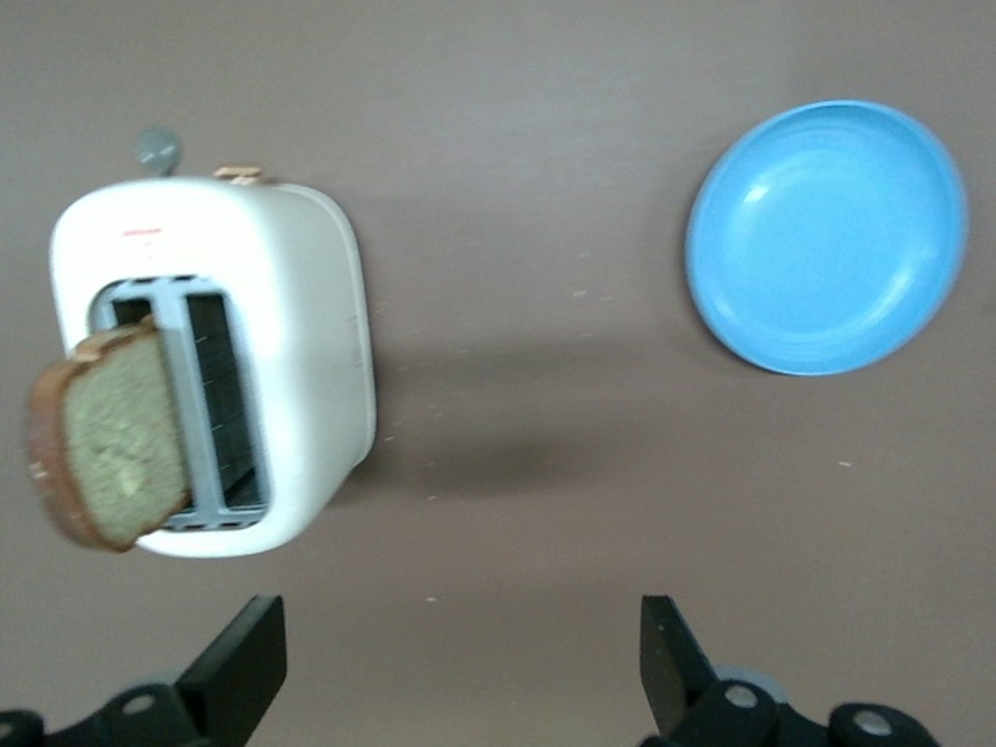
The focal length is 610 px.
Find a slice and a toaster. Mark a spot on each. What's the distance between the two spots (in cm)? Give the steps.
Slice: at (105, 452), depth ~ 29.4 cm
Toaster: at (240, 263), depth ~ 31.7 cm
Difference across the image ~ 11.3 cm
Depth difference = 31.7 - 29.4 = 2.3 cm
Straight-line distance = sqrt(difference across the image**2 + depth difference**2) = sqrt(11.3**2 + 2.3**2) = 11.5 cm
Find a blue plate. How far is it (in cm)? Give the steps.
Pixel: (828, 226)
Edge pixels: (688, 238), (964, 238)
Apparent size = 964 - 688 = 276 px
Physical size ~ 20.0 cm
Depth = focal length * physical size / apparent size = 610 * 20.0 / 276 = 44.2 cm
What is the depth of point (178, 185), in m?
0.317
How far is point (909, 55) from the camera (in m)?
0.431
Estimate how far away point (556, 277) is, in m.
0.476
